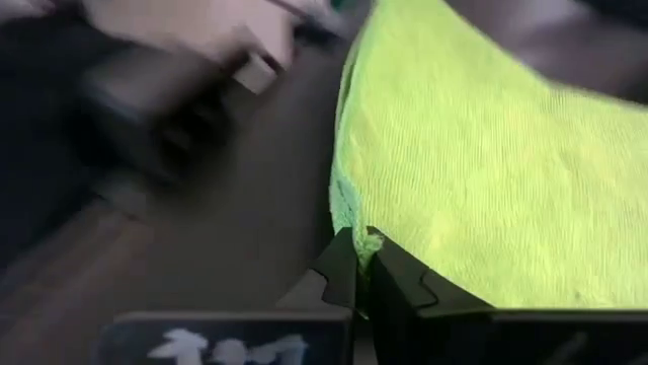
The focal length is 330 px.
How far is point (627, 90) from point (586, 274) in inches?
8.29

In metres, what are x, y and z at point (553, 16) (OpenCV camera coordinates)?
(0.222, -0.165, 0.321)

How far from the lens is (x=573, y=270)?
0.14 metres

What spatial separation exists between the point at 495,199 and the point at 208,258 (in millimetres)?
133

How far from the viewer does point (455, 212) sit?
147 millimetres

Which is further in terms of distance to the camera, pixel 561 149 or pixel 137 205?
pixel 561 149

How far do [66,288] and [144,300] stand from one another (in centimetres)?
3.0

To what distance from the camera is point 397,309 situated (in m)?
0.07

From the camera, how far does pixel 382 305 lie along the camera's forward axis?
77 mm

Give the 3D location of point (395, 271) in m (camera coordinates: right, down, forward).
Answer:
(0.015, 0.019, 0.073)

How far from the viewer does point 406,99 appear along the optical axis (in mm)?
165

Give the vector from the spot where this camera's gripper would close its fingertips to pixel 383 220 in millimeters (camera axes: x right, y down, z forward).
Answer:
(12, -4, 26)

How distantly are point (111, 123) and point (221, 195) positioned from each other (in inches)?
2.10

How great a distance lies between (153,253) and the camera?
0.14m

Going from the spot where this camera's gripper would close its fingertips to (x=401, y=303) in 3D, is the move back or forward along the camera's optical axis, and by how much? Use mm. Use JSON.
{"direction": "back", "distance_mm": 45}

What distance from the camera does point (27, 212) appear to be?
0.14 meters

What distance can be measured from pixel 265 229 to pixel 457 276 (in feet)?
0.28

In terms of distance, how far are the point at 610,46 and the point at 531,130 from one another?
21.4cm

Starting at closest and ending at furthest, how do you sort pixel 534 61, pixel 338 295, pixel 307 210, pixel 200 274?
pixel 338 295 → pixel 200 274 → pixel 307 210 → pixel 534 61

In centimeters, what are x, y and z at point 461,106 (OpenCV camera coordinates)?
(7.2, -4.2, 17.7)

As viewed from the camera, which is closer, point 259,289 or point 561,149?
point 259,289

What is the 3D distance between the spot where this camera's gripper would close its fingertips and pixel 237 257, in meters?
0.06

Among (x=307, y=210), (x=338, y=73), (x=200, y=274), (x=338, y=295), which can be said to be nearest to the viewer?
(x=338, y=295)

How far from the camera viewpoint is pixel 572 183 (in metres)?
0.17

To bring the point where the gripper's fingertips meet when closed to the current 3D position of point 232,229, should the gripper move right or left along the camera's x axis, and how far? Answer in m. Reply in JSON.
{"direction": "left", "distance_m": 0.053}

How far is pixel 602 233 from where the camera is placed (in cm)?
15.8

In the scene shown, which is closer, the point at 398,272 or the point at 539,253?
the point at 398,272
